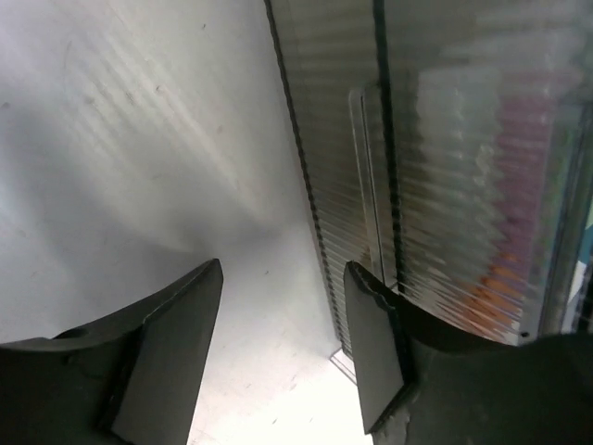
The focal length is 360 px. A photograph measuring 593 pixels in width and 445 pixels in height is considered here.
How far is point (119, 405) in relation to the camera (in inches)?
2.55

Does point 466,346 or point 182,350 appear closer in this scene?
point 466,346

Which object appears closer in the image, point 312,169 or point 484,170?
point 484,170

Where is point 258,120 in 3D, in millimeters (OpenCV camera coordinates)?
(-15, -41, 139)

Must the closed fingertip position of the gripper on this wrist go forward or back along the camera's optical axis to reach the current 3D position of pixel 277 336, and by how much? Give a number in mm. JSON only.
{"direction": "forward", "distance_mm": 34}

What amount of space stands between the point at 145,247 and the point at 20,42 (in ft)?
0.226

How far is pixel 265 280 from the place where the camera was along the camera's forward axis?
167 mm

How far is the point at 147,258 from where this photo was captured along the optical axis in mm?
132

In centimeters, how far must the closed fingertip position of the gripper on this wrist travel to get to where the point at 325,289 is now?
5.1

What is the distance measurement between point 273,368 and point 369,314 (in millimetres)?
111

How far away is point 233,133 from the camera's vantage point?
0.443ft

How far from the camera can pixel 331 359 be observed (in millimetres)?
216

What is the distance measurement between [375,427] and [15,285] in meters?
0.113

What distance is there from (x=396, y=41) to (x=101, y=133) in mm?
90

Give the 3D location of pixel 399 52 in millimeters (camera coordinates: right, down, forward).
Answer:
(27, -46, 95)

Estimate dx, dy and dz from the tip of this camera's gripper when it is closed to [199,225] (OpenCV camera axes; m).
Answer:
(-0.031, -0.017, -0.010)

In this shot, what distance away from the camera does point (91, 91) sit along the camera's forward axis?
0.106 meters

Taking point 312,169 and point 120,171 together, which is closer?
point 120,171

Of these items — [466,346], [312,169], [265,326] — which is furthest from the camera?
[265,326]

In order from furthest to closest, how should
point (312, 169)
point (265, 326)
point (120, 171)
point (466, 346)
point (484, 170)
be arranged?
point (265, 326), point (312, 169), point (120, 171), point (484, 170), point (466, 346)

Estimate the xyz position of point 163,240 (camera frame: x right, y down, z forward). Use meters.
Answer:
(-0.049, 0.005, 0.133)

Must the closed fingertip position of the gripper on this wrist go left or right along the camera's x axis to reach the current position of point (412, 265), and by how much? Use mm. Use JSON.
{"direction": "right", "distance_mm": 48}

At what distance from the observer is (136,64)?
0.360 feet

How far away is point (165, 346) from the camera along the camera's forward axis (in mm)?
86

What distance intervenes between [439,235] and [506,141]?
39 millimetres

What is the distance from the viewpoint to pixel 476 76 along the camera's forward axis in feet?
0.268

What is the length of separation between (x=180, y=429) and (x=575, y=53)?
0.124 metres
